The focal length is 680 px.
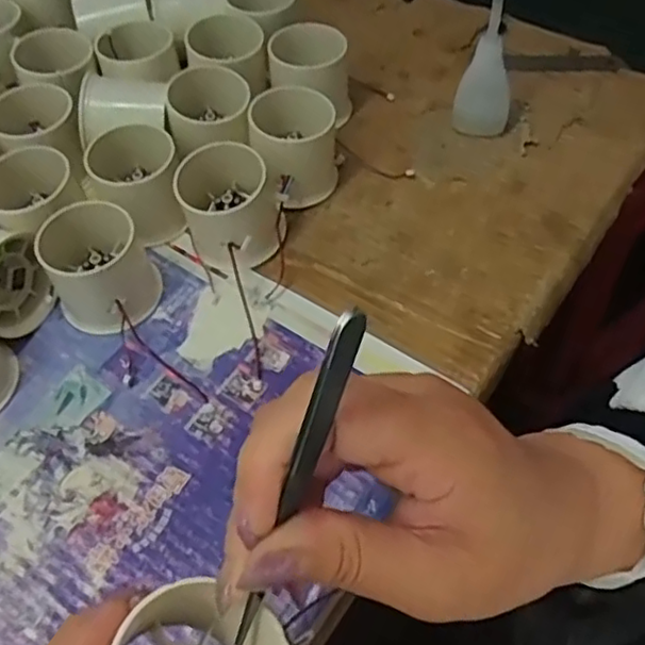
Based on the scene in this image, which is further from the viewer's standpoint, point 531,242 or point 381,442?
point 531,242

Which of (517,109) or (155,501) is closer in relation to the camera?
(155,501)

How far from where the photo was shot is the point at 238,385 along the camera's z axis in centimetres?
35.2

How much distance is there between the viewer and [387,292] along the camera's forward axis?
1.244 ft

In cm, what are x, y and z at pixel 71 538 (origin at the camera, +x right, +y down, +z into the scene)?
(-11.5, 9.9, 31.1)

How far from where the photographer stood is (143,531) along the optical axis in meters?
0.31

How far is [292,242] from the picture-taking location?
40.4cm

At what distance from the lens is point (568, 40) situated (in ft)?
1.63

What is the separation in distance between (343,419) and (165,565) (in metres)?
0.17

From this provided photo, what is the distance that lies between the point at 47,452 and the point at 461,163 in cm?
29.7

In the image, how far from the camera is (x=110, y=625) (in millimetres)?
189

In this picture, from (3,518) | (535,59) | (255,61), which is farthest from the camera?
(535,59)

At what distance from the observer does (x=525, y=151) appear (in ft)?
1.43

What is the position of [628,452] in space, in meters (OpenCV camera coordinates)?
(0.104, 0.044, 0.232)

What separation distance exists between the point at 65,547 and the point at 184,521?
0.05 meters

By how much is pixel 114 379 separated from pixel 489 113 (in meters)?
0.28

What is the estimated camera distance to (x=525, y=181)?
420mm

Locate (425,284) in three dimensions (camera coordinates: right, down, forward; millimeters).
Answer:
(58, -21, 380)

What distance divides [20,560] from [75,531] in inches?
1.02

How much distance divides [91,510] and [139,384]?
0.225ft

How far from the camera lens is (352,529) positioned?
18.2 cm

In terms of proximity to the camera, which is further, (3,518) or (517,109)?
(517,109)

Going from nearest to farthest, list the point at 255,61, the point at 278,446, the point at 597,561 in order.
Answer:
the point at 278,446 < the point at 597,561 < the point at 255,61
